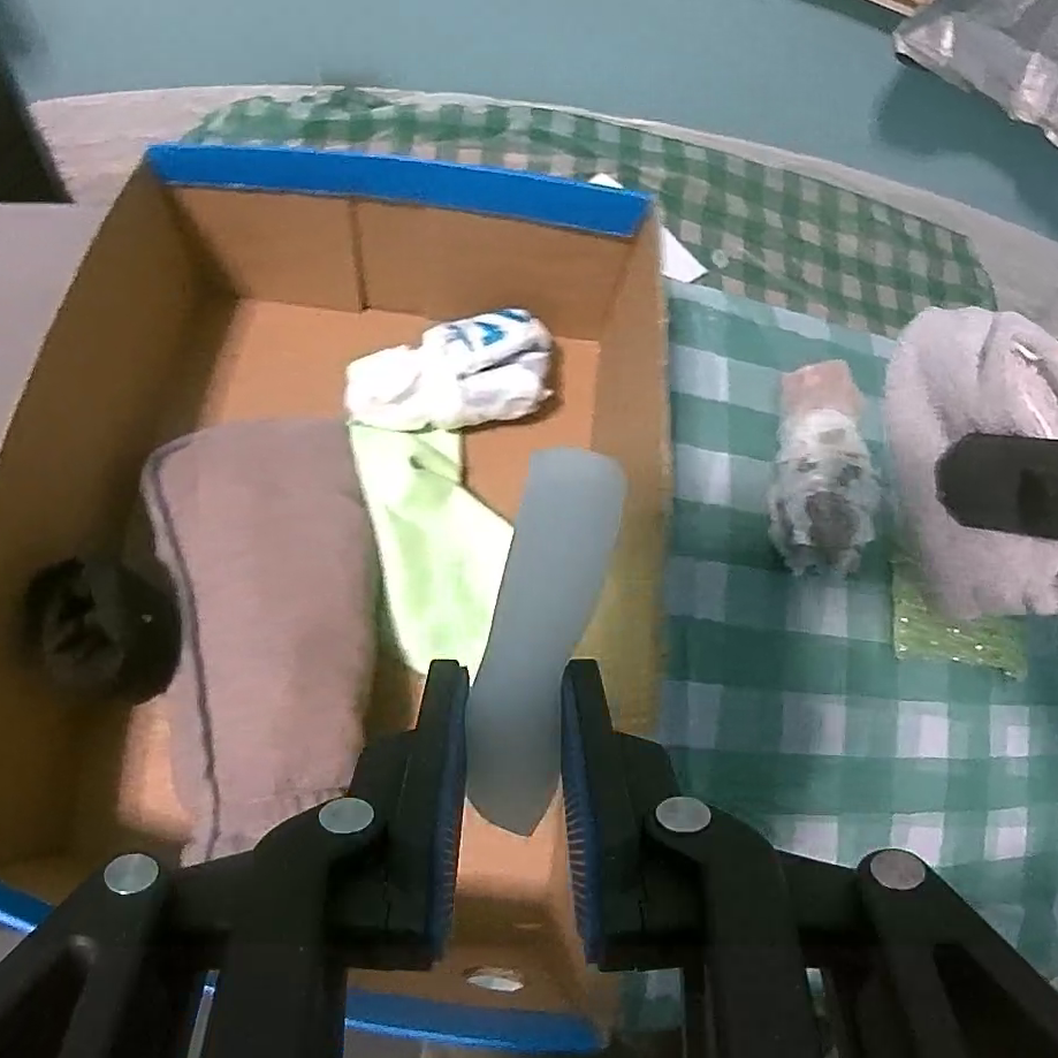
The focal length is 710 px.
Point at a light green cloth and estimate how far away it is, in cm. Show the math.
Pixel: (442, 545)
Opposite edges: (420, 432), (465, 666)
Span in the image = √((465 - 420)² + (666 - 432)²) = 238 px
Real span ≈ 10.5 cm
Depth = focal length × real span / span in the image = 710 × 10.5 / 238 = 31.3 cm
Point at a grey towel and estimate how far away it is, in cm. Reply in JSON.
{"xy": [967, 367], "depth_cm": 11.5}
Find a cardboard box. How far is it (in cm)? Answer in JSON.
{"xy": [237, 274], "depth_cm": 33.5}
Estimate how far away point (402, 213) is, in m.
0.287
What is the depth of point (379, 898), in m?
0.069
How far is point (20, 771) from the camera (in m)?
0.210
